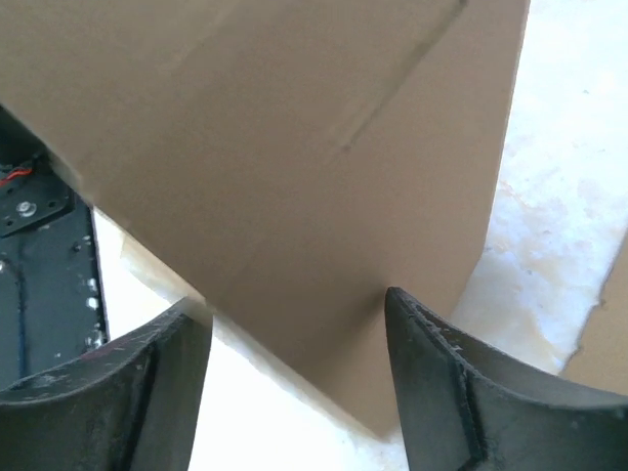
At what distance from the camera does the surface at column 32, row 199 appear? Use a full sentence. Relative to the camera, the surface at column 32, row 199 sits at a depth of 39.4 centimeters.
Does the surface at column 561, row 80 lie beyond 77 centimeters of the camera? no
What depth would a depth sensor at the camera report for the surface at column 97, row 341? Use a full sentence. Looking through the camera, the surface at column 97, row 341 is about 31.5 centimeters away.
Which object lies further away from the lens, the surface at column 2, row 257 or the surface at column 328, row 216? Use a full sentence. Given the surface at column 2, row 257 and the surface at column 328, row 216, the farther one from the lens is the surface at column 2, row 257.
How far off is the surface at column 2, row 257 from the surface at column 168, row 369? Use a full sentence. The distance separating the surface at column 168, row 369 and the surface at column 2, row 257 is roughly 35.2 centimeters.
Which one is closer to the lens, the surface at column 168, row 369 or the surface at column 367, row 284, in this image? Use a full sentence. Between the surface at column 168, row 369 and the surface at column 367, row 284, the one closer to the camera is the surface at column 168, row 369.
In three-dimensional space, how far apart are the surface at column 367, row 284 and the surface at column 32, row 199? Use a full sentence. The surface at column 367, row 284 and the surface at column 32, row 199 sit about 36.6 centimeters from each other.
